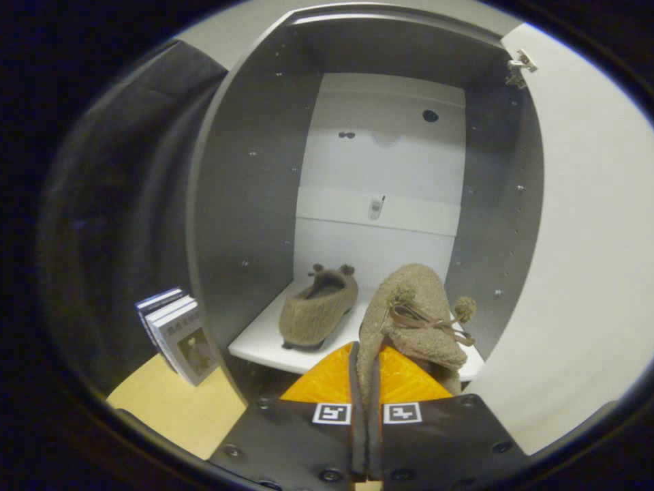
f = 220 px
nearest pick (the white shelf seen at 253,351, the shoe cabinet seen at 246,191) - the white shelf
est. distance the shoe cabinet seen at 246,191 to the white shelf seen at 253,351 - 23.3 centimetres
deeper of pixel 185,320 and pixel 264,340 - pixel 185,320
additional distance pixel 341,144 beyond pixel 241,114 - 21.9 centimetres
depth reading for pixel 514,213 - 20.9 centimetres
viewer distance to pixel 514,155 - 20.1 centimetres
